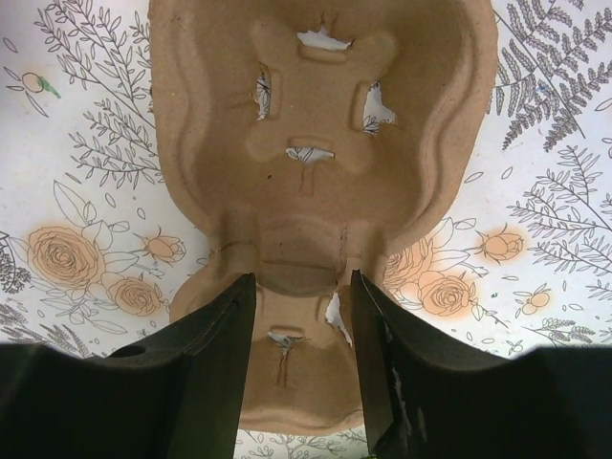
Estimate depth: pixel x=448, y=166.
0.127 metres
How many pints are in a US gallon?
There are 8 pints in a US gallon.
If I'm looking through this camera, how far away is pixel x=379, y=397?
0.092 metres
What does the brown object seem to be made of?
Molded paper pulp
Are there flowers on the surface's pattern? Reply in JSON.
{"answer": "yes"}
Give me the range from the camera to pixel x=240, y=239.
0.145 metres
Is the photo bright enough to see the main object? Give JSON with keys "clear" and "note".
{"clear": true, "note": "The main object is clearly visible, while the gripper fingers are very dark."}
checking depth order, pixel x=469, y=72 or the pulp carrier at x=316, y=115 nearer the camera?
Pixel x=469, y=72
